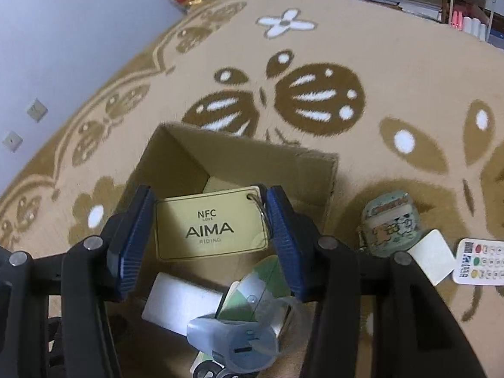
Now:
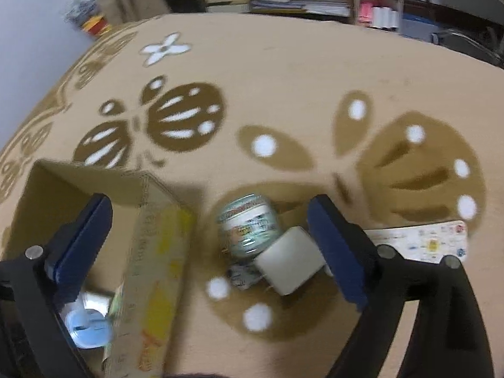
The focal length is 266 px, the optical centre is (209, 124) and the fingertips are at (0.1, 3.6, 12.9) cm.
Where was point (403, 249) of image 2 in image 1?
out of view
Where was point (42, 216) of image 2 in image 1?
[154, 184]
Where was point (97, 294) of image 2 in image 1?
[206, 288]
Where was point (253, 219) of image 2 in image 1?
[401, 218]
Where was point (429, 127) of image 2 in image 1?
out of view
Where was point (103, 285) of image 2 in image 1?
[207, 276]
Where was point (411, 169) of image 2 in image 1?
out of view
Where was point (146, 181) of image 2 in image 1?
[335, 161]
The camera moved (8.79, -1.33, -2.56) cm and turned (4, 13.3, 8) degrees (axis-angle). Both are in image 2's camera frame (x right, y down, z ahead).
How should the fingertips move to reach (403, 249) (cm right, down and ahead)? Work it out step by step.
Match in image 1: out of view, so can't triangulate
Estimated depth ≈ 16.2 cm
Right of the camera ≈ 16.5 cm
Down from the camera ≈ 10.6 cm
From the fingertips = (right, down, depth) − fingertips = (16.5, 10.6, 16.2) − (0.1, 3.6, 12.9) = (16.4, 7.0, 3.3) cm
If I closed now, would that point be between the fingertips? no
